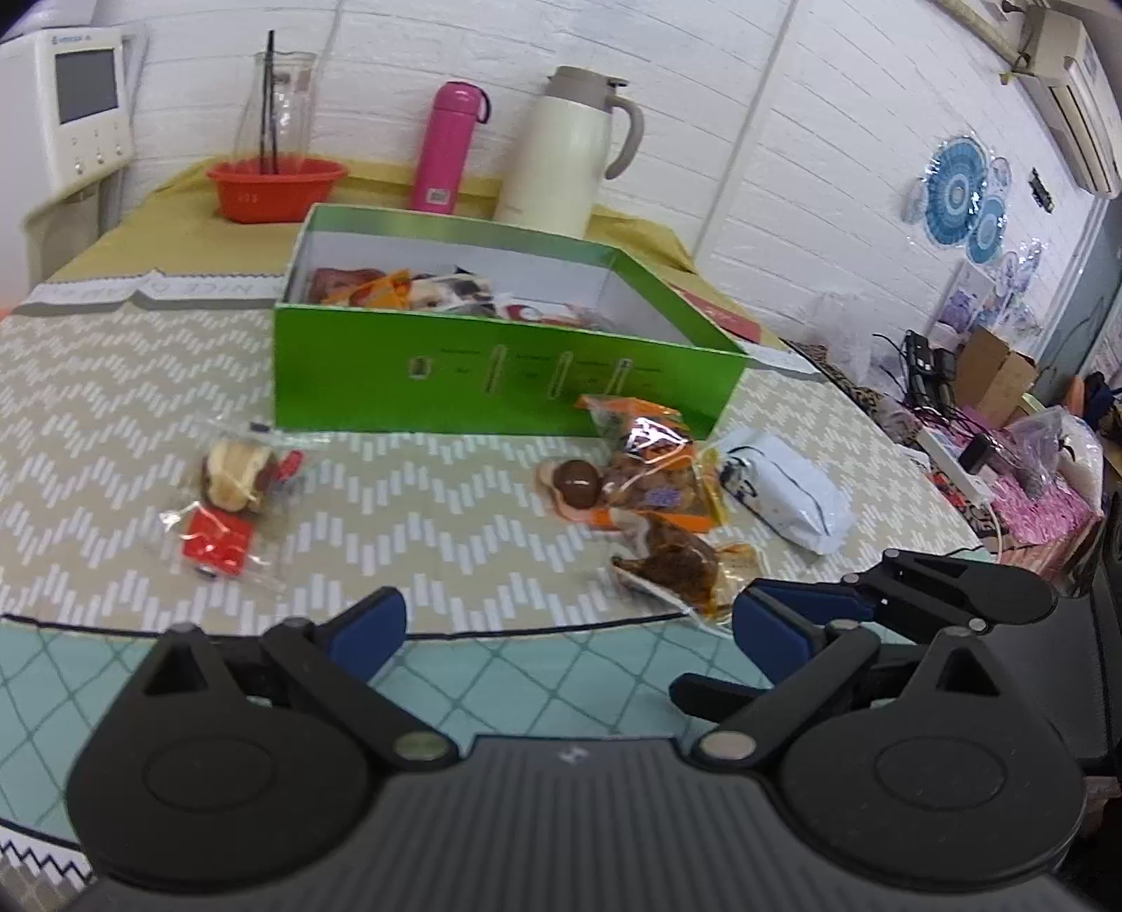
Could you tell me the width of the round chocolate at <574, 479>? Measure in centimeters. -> 2.4
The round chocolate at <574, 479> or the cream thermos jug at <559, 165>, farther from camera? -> cream thermos jug
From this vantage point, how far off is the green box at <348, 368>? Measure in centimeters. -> 22.7
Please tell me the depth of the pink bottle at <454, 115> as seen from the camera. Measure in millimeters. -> 537
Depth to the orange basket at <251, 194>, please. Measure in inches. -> 17.0
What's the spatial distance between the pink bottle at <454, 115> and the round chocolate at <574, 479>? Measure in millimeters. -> 550
